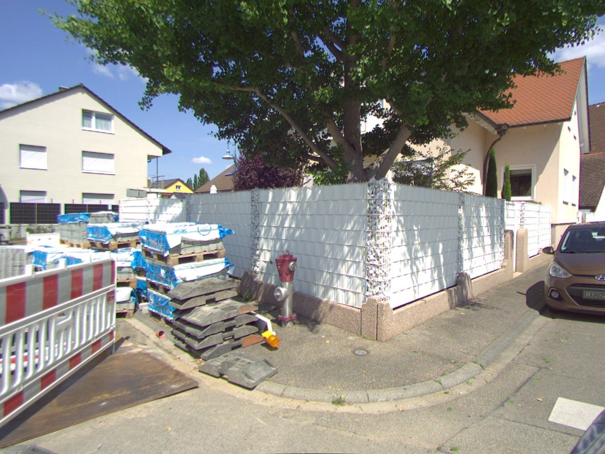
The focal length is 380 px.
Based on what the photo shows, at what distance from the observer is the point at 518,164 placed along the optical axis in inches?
598

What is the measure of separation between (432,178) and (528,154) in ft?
20.6

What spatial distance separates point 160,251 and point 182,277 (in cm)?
52

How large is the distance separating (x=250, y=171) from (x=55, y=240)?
8.13 m

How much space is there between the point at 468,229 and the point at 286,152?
4.16 m

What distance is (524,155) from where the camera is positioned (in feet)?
49.3

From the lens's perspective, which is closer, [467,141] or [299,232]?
[299,232]

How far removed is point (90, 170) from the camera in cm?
2646

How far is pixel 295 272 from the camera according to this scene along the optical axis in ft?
19.8

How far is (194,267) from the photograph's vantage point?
5163mm

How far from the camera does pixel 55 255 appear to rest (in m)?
6.71

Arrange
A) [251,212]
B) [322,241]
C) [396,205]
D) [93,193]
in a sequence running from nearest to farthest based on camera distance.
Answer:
1. [396,205]
2. [322,241]
3. [251,212]
4. [93,193]

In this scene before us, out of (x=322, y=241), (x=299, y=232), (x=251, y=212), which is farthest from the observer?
(x=251, y=212)

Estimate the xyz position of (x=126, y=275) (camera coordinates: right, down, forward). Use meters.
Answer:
(-2.78, 0.74, 6.05)

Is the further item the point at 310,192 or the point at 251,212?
the point at 251,212

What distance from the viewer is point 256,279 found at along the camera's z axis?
666 cm

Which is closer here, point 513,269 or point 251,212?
point 251,212

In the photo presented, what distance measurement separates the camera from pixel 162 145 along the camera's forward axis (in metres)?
29.2

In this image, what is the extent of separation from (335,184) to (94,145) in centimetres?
2555

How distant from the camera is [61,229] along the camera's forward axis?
10.4 metres

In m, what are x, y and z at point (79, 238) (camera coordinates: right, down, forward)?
(-5.05, 0.24, 8.68)

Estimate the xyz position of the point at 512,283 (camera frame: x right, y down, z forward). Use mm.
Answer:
(4841, 1240, 8484)

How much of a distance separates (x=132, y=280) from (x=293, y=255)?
2.60m
